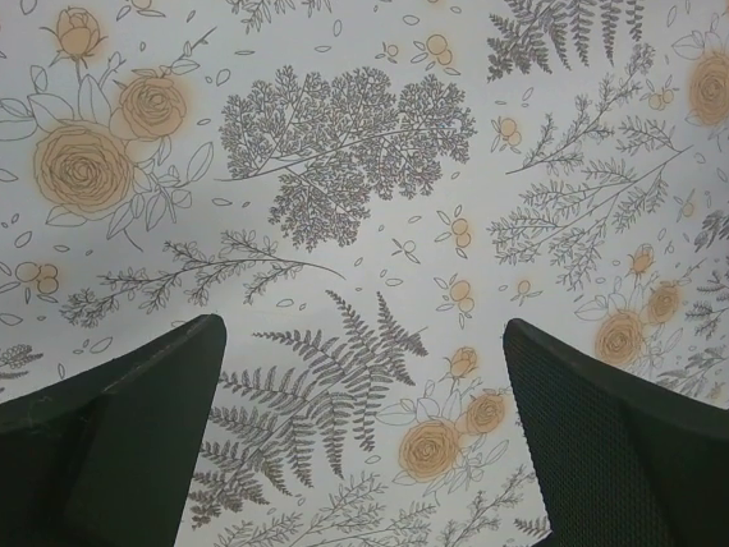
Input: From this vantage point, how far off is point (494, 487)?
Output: About 12.7 inches.
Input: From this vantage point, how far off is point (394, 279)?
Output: About 10.7 inches.
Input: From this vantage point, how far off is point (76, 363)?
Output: About 9.1 inches.
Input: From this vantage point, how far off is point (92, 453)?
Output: About 3.2 inches.
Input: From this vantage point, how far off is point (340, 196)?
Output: About 10.0 inches.
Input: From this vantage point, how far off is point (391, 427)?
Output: About 11.5 inches.
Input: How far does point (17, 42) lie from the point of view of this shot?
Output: About 7.9 inches.
